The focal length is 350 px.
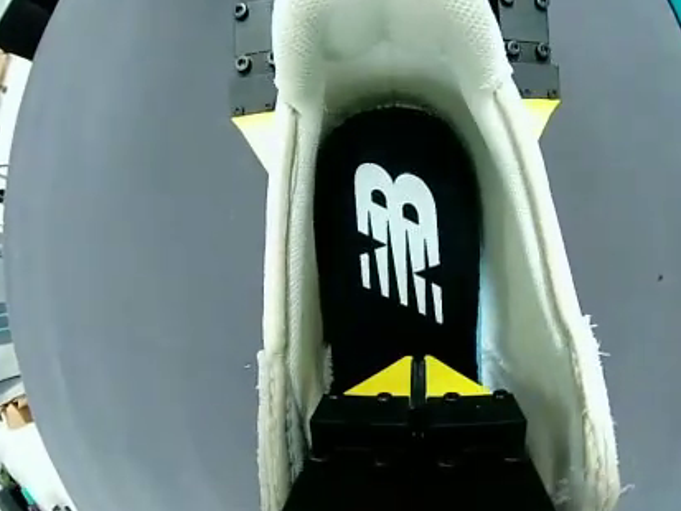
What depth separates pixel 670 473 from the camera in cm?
11.8

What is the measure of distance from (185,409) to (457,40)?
22.6 cm

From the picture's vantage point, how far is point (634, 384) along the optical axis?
0.424 ft

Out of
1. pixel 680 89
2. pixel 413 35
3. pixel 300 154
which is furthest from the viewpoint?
pixel 680 89

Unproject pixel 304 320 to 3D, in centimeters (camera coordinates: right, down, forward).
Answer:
(-1.0, 1.7, 8.9)

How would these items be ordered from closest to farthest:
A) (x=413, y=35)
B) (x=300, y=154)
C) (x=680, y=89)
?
(x=413, y=35), (x=300, y=154), (x=680, y=89)

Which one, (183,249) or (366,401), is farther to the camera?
(183,249)

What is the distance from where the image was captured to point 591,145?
0.134m

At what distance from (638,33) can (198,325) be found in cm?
32.0

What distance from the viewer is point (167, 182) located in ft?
0.608

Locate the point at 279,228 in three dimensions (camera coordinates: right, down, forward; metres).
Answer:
(-0.015, -0.006, 0.082)

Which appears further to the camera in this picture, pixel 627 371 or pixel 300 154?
pixel 627 371

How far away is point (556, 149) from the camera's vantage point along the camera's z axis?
0.139 m

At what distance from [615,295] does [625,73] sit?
130 mm

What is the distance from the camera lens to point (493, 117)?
0.223 ft

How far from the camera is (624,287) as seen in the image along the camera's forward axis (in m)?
0.131

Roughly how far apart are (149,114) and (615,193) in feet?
0.919

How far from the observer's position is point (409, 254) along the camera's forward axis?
0.389ft

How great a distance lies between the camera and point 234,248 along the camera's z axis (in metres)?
0.175

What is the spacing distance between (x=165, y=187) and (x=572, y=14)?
26.3cm

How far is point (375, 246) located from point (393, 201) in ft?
0.055

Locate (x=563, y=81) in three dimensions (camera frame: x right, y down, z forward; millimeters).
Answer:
(112, -92, 136)
